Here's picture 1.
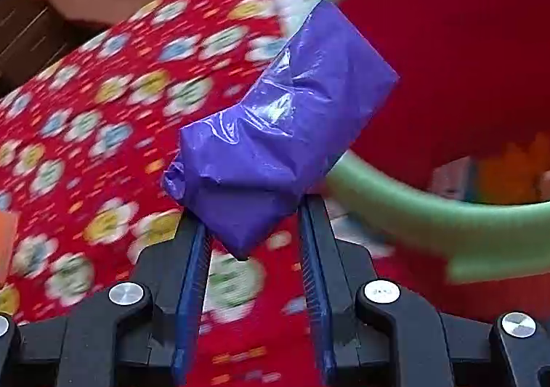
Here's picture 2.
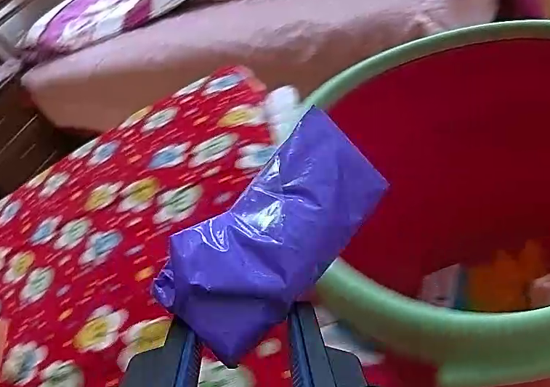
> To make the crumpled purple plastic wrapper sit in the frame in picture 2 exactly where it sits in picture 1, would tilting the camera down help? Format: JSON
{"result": "yes"}
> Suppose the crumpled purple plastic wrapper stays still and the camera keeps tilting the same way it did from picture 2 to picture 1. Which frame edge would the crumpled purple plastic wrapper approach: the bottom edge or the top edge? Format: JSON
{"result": "the top edge"}
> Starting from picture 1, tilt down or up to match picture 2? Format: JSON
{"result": "up"}
